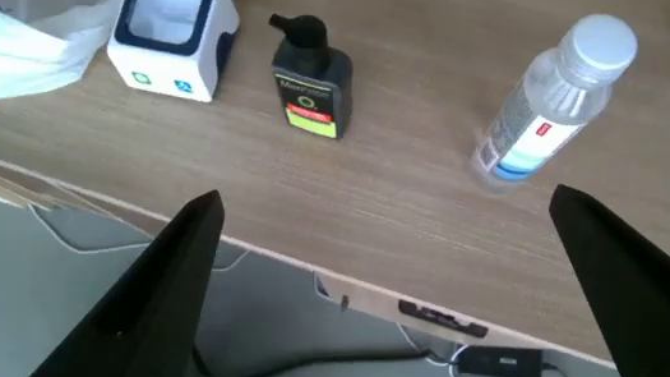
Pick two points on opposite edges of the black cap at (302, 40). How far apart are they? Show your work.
Actual span ≈ 3.2 cm
Edges: (289, 47), (326, 28)
Span in the image = √((326 - 289)² + (47 - 28)²) = 42 px
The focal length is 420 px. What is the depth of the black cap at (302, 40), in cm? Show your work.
Depth = focal length × actual span / span in the image = 420 × 3.2 / 42 = 32.0 cm
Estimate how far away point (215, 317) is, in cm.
101.1
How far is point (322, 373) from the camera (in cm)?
98.7
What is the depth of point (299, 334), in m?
1.001
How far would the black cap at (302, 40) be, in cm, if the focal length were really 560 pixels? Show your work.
Depth = focal length × actual span / span in the image = 560 × 3.2 / 42 = 42.7 cm
